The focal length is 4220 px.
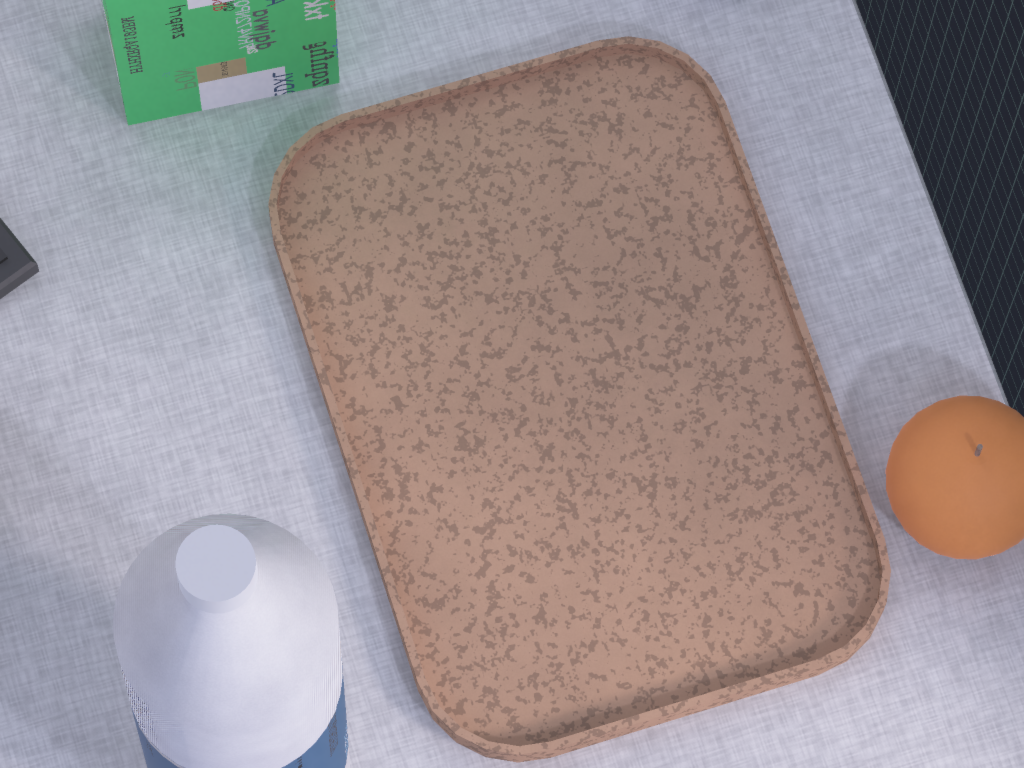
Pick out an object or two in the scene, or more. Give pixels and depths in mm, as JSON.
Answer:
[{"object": "tray", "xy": [576, 399], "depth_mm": 1921}]

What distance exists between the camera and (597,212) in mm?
1951

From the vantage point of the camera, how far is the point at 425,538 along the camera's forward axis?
1898 millimetres

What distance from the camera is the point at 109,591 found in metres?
1.891

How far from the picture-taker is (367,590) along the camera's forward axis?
1.893 meters

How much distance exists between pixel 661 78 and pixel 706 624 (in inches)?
10.47

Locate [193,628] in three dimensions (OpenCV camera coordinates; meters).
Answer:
(-0.121, 0.093, 1.596)

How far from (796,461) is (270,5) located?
314 mm

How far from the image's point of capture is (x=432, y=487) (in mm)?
1906

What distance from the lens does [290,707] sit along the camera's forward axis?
5.360 feet

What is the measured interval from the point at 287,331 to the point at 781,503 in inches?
9.42

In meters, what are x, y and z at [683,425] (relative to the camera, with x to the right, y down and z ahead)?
(0.078, 0.019, 1.918)

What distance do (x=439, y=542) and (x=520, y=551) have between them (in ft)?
0.120

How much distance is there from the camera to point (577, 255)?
1.944 m

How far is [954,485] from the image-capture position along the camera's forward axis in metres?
1.846
